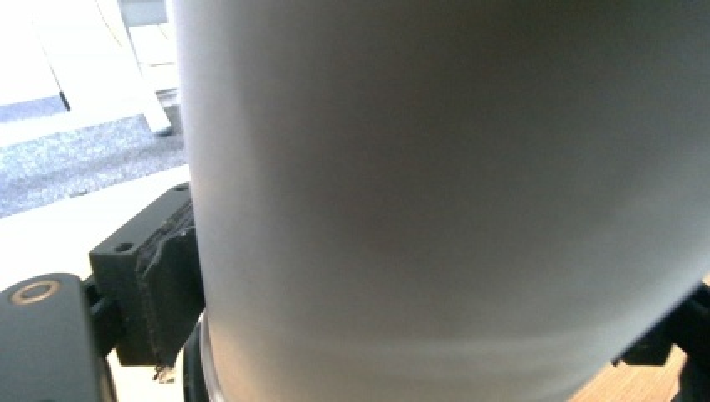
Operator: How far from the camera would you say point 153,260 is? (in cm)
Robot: 7
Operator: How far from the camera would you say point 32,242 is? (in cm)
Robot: 27
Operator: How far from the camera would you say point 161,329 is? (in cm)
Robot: 7
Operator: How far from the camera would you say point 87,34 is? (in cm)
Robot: 179
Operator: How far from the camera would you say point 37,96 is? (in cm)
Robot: 128
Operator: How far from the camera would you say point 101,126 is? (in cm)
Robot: 133
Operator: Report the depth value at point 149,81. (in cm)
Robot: 155
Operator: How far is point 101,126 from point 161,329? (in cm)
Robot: 157
